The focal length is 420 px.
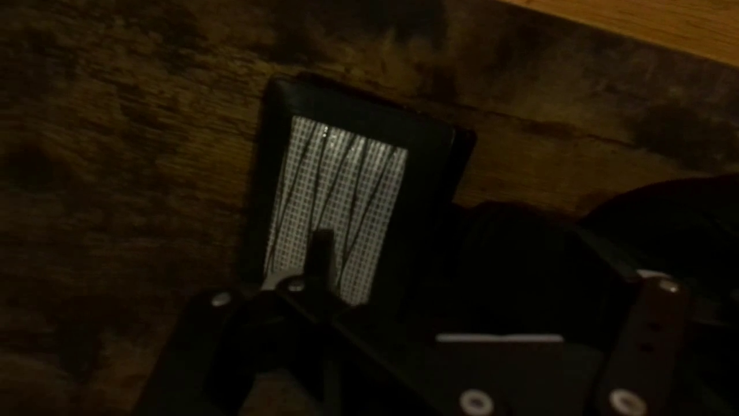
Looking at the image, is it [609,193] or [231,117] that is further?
[609,193]

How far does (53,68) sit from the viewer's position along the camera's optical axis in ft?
0.644

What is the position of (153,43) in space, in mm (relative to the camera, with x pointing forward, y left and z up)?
(195, 100, 76)

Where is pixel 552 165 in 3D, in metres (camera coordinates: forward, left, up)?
(0.230, -0.099, 0.023)

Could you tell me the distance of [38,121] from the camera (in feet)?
0.673

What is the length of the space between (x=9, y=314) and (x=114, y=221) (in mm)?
92

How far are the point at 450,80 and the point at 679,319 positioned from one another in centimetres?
14.7

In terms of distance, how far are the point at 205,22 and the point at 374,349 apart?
174mm

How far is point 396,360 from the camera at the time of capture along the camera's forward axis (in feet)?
0.272

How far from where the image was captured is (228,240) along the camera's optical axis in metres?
0.236

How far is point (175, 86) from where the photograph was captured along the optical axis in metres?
0.203

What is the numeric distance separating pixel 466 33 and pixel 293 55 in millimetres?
83

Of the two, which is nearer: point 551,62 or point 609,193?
point 551,62

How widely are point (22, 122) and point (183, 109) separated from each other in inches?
3.04

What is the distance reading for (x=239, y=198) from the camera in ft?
0.744

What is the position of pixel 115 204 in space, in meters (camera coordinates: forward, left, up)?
(0.223, 0.135, 0.002)

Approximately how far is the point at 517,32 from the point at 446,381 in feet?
0.595

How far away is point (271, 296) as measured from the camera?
0.114 metres

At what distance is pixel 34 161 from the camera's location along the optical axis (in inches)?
8.36

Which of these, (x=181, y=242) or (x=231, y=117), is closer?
(x=231, y=117)

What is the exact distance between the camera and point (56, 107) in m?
0.203
